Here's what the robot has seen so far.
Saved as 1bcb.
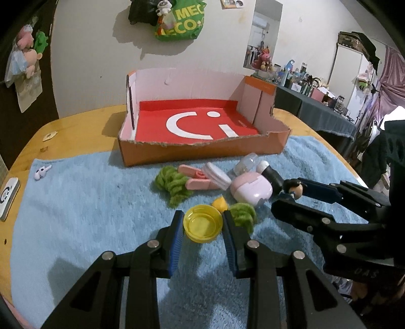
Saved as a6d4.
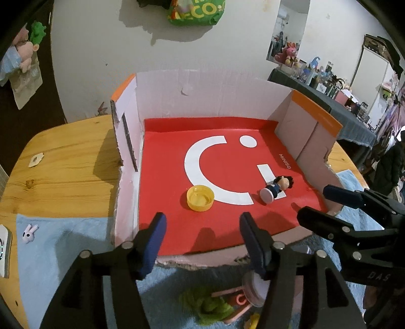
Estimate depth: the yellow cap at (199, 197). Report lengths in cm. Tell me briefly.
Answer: I'd say 17.2 cm.
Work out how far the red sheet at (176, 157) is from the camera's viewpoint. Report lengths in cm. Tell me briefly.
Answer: About 22.1 cm.
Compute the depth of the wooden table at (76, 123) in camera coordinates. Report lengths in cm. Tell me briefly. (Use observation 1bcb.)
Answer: I'd say 29.9 cm.
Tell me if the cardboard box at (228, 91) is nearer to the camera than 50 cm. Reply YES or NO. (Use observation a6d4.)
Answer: YES.
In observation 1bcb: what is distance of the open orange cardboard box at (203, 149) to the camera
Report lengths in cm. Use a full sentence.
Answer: The camera is 20.2 cm from the open orange cardboard box at (203, 149).
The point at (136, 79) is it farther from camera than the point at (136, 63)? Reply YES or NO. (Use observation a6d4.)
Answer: NO.
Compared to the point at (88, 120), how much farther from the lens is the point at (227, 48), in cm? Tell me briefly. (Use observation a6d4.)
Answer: 55.9 cm farther.
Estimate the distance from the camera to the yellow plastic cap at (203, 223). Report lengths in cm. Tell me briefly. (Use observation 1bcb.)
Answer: The yellow plastic cap at (203, 223) sits about 11.5 cm away.
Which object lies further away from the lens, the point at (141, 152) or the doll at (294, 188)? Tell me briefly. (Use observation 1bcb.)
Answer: The point at (141, 152), by depth.
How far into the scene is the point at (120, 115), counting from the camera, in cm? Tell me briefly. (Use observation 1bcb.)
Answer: Approximately 33.9 cm.
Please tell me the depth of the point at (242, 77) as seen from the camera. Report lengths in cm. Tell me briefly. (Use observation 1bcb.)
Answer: Depth: 33.6 cm.
